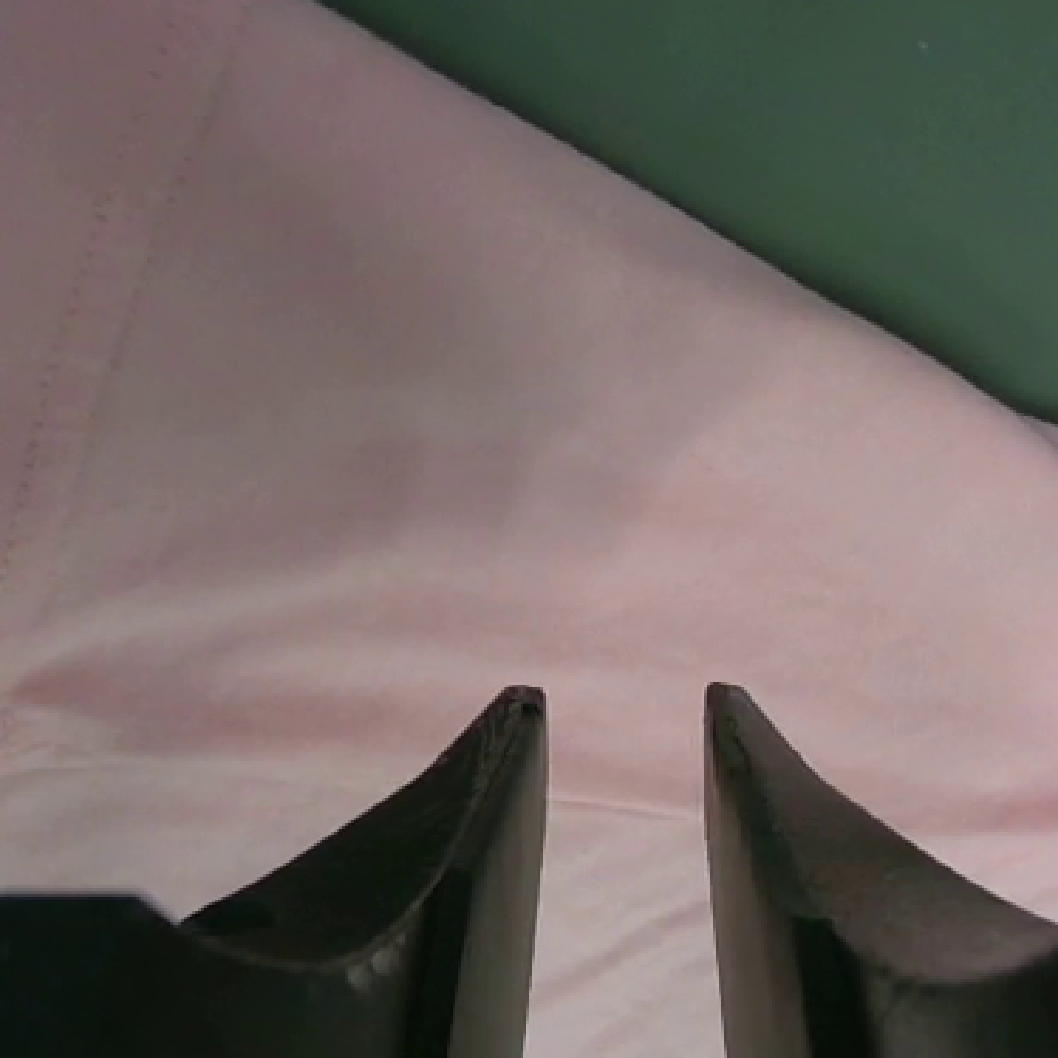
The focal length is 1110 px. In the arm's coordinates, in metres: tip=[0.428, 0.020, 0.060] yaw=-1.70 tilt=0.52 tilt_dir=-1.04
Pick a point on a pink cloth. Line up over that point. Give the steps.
Pink cloth: pixel (301, 411)
Spot straight below the gripper: (527, 577)
Gap right in the image ~ -0.031 m
Gap up in the image ~ 0.035 m
Image right, in the arm's axes = (cos(yaw), sin(yaw)) = (cos(-1.70), sin(-1.70)) = (-0.129, -0.992)
Image up, in the arm's axes = (-sin(yaw), cos(yaw)) = (0.992, -0.129)
Move = gap right * image right + gap up * image up = -0.031 * (-0.129, -0.992) + 0.035 * (0.992, -0.129) = (0.039, 0.026) m
New position = tip + move = (0.428, 0.020) + (0.039, 0.026) = (0.467, 0.046) m
Length of the move = sqrt(0.039**2 + 0.026**2) = 0.047 m
Lined up already (within 0.02 m)? 0.047 >= 0.02, so no
